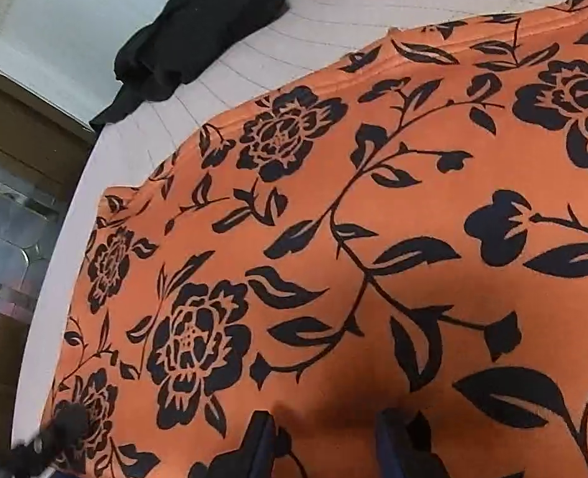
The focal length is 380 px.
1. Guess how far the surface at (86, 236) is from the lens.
About 0.463 meters.
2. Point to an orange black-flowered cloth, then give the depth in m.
(471, 267), 0.114 meters
